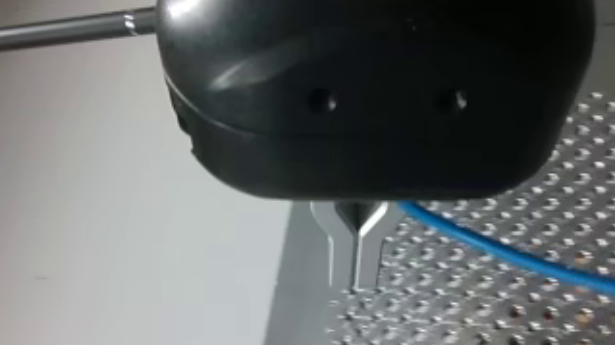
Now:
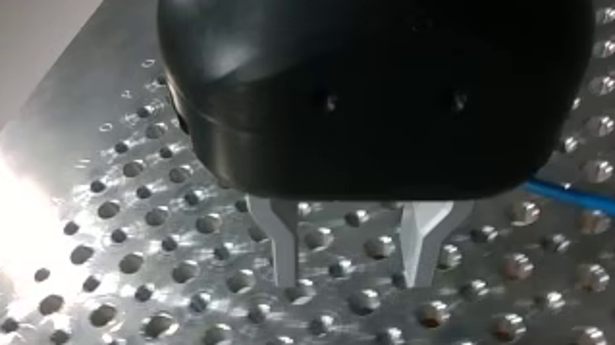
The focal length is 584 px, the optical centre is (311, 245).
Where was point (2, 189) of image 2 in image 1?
out of view
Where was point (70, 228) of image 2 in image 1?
out of view
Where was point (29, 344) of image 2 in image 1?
out of view
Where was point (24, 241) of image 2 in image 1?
out of view
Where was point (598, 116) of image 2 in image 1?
out of view
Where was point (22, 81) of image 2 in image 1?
out of view
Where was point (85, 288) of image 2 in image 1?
out of view
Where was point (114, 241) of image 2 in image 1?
out of view
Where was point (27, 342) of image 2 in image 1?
out of view
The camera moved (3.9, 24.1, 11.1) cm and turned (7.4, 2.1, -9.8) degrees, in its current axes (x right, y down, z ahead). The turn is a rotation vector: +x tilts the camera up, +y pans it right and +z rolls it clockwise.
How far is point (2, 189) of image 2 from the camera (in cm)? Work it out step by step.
Same point in image 1: out of view, so can't triangulate
Depth by eye ≈ 23.1 cm
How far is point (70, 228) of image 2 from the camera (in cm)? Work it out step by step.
Same point in image 1: out of view, so can't triangulate
Depth by eye ≈ 21.3 cm
